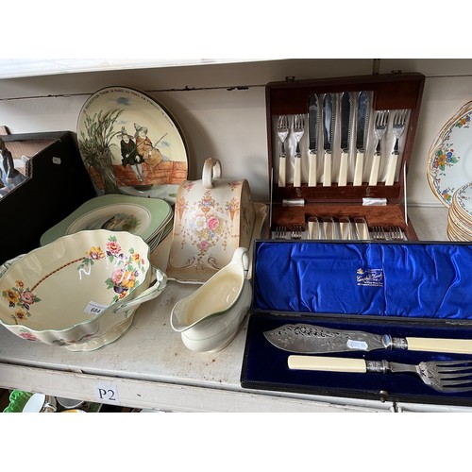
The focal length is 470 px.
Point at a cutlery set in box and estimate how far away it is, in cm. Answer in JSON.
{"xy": [342, 148], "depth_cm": 80.3}
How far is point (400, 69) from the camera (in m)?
0.753
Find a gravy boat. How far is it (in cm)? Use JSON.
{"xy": [215, 307], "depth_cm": 69.7}
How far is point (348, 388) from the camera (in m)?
0.616
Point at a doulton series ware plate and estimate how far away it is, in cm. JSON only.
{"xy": [131, 144], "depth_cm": 89.4}
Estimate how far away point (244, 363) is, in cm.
65.0
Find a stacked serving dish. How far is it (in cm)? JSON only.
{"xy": [118, 218], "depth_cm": 89.1}
